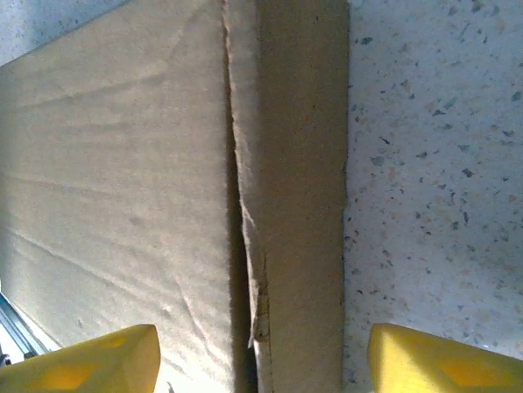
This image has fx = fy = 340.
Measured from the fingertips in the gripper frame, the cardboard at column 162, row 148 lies 3.3 cm to the left, 4.2 cm up and 4.1 cm forward.
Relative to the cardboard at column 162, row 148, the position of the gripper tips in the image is lower.
